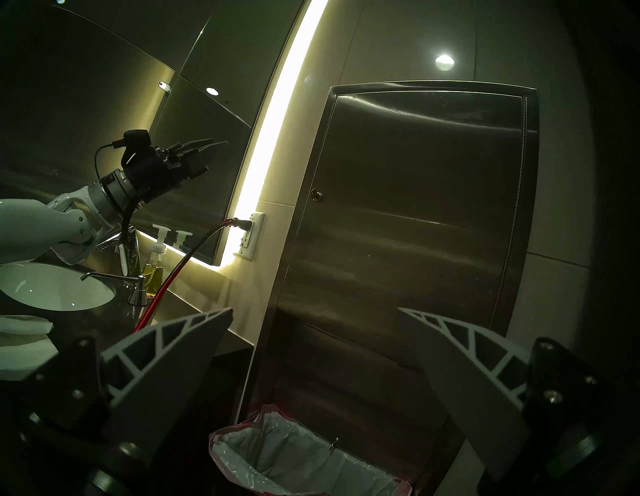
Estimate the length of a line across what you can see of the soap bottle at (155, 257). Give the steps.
Actual size ≈ 20.0 cm
Edge pixels: (149, 298), (160, 225)
Apparent size = √((160 - 149)² + (298 - 225)²) = 74 px
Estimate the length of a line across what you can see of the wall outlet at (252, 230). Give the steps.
Actual size ≈ 12.0 cm
Edge pixels: (242, 257), (260, 212)
Apparent size = √((260 - 242)² + (257 - 212)²) = 48 px
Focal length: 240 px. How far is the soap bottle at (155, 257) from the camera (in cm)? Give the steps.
Depth = focal length × actual size / apparent size = 240 × 20.0 / 74 = 64.9 cm
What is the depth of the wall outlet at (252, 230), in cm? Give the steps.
Depth = focal length × actual size / apparent size = 240 × 12.0 / 48 = 60.0 cm
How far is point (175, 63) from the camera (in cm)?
98.0
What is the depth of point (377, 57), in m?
0.504
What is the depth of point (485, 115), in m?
0.380
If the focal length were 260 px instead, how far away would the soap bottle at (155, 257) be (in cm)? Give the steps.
Depth = focal length × actual size / apparent size = 260 × 20.0 / 74 = 70.3 cm
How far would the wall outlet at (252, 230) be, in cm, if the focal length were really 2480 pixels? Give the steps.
Depth = focal length × actual size / apparent size = 2480 × 12.0 / 48 = 620.0 cm
